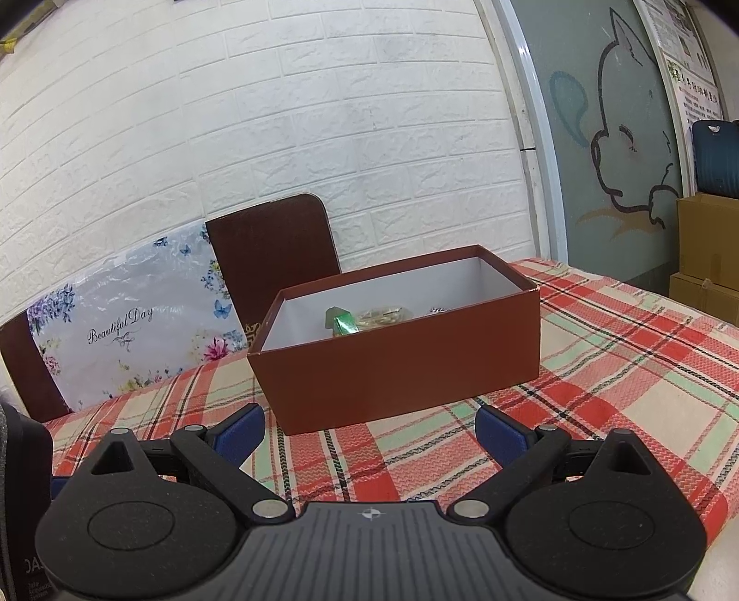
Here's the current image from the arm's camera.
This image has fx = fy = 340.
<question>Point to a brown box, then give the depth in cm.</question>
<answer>(407, 365), 31.2cm</answer>
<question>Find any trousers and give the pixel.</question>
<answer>I don't see the trousers anywhere in the frame.</answer>
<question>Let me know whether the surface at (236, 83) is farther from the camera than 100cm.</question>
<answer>No.</answer>
